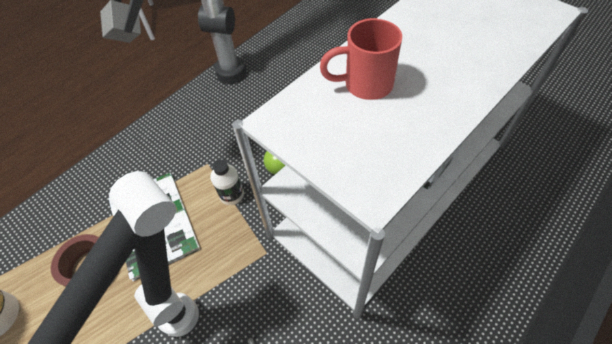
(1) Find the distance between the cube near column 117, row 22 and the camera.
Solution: 57.8 cm
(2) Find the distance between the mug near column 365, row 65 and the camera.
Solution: 48.1 cm
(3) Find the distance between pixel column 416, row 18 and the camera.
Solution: 61.7 cm
